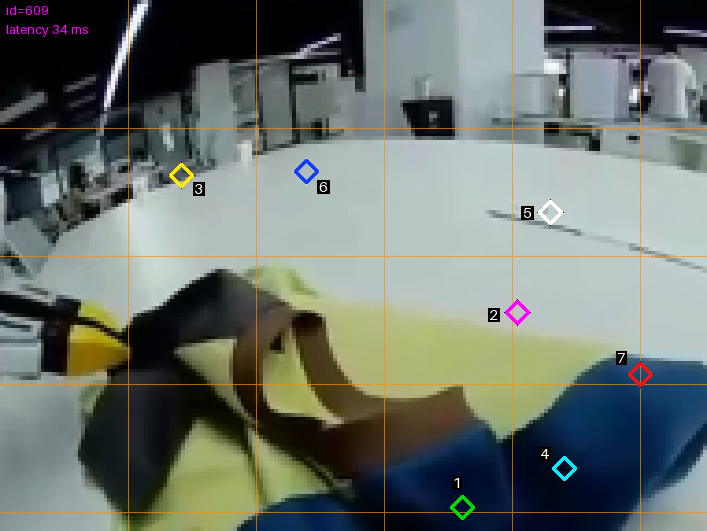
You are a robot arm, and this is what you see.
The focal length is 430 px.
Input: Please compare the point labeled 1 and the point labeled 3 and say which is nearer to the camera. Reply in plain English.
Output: The point labeled 1 is nearer.
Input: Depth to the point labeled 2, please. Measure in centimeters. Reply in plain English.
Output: 26.3 cm or so.
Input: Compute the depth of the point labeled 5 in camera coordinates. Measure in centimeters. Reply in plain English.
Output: The point labeled 5 sits about 45.7 cm away.
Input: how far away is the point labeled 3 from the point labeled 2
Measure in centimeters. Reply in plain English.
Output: Looks like 643.6 cm.
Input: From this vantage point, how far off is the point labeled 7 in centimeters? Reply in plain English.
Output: About 11.2 cm.
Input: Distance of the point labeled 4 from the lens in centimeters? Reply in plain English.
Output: It's roughly 10.0 cm from the lens.
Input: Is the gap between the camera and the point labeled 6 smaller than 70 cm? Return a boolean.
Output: false
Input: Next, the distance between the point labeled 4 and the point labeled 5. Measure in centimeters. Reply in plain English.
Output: That's roughly 41.1 cm.
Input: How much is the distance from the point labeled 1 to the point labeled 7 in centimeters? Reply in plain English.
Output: About 7.2 cm.
